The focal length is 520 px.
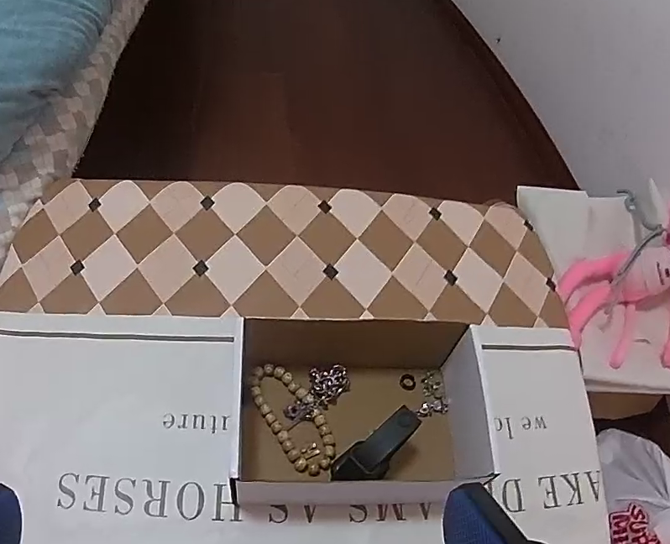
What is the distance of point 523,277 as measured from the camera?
1.695 ft

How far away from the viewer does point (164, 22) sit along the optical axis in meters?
1.663

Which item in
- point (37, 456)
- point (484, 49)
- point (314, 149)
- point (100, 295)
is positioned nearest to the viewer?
point (37, 456)

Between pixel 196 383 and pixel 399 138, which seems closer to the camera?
pixel 196 383

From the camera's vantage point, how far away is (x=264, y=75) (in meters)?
1.479

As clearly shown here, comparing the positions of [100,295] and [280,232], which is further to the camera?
[280,232]

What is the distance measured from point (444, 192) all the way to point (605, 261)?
0.477m

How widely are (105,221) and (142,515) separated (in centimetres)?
29.6

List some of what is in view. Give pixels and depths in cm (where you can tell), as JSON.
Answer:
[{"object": "white cloth", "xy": [140, 521], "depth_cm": 31.7}, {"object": "small open box", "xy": [358, 412], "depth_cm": 39.8}, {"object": "small black ring", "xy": [409, 383]}, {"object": "pink toy", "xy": [645, 269], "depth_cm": 82.2}, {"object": "shiny silver chain", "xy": [327, 387]}]

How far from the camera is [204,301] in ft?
1.444

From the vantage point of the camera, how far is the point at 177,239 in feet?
1.569

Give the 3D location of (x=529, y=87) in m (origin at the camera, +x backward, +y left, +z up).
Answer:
(-1.449, -0.617, 0.571)

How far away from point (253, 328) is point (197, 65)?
135.9 centimetres

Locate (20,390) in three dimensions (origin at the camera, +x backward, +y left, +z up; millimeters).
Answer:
(-360, 257, -95)

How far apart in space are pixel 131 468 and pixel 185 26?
171.1 cm

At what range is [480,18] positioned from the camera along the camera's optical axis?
169.8 centimetres

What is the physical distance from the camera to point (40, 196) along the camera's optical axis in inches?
20.16

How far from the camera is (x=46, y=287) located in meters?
0.425
